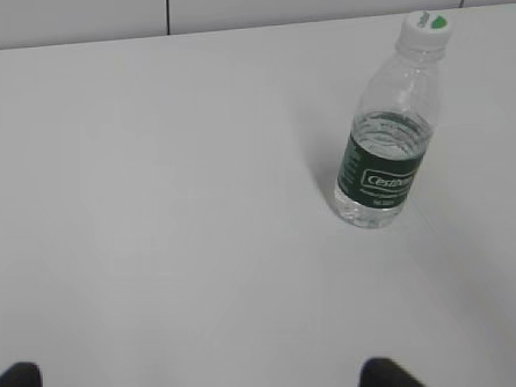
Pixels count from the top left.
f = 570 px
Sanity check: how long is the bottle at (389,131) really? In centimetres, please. Roughly 17.4 centimetres
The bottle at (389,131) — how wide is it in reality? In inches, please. Roughly 2.2 inches
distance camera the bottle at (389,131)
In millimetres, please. Roughly 421 millimetres
